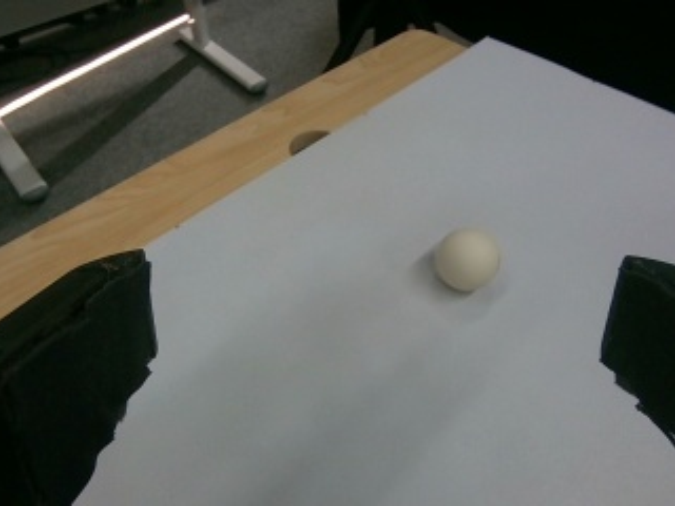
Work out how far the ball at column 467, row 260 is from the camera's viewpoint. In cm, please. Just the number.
27.9
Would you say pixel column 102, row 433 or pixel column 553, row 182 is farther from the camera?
pixel column 553, row 182
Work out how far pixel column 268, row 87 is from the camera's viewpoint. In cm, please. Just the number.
155.6
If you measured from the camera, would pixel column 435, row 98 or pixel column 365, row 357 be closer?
pixel column 365, row 357
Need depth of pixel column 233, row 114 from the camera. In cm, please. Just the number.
146.4
